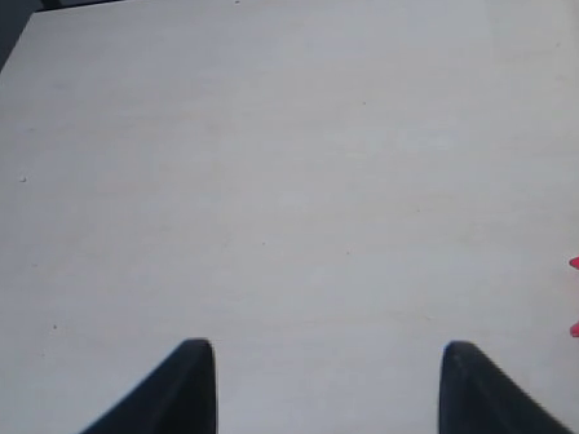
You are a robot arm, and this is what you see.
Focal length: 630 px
Q1. What is the distance between the camera and the spot at pixel [546, 206] (mm)?
A1. 434 millimetres.

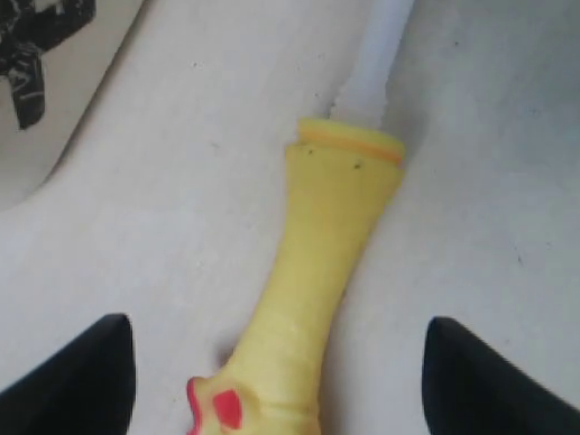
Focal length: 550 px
Q2. What is the distance between the camera and the spot at pixel [47, 327] (mm)?
A2. 222 millimetres.

